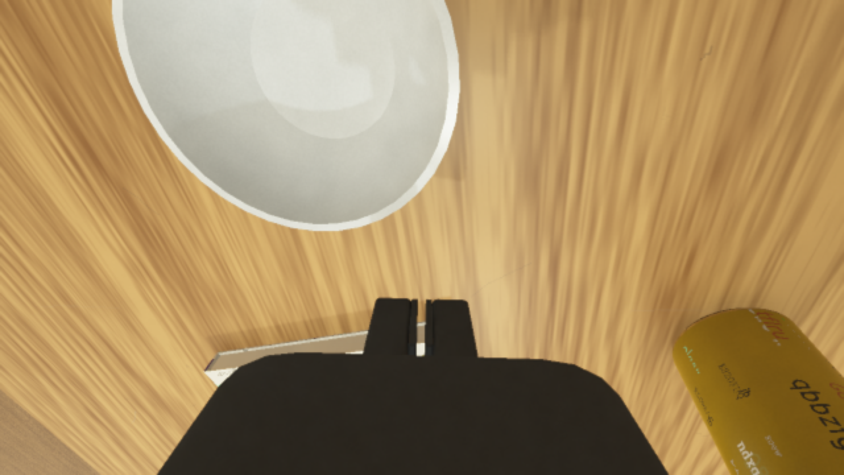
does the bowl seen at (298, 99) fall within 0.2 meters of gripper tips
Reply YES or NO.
YES.
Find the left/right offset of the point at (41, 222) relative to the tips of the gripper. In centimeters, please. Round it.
21 centimeters to the left.
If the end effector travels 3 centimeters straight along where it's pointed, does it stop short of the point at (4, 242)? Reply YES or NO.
YES.
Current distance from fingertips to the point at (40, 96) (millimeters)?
191 millimeters.
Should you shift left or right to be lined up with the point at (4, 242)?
Left.
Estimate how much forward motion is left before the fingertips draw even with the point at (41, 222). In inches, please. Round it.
3 inches.
